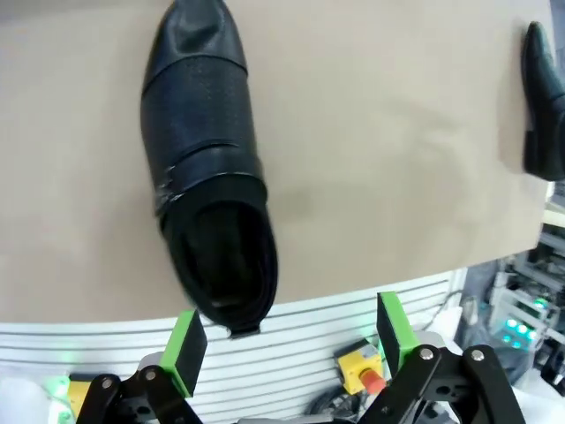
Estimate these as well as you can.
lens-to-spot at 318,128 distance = 11.8 inches
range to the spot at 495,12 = 13.3 inches
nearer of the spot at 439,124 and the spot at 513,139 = the spot at 439,124
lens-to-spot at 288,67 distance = 10.8 inches
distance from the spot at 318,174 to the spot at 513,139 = 13.9 inches
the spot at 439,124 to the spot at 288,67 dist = 7.9 inches
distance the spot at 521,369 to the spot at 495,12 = 96.9 inches
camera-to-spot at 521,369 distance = 67.4 inches
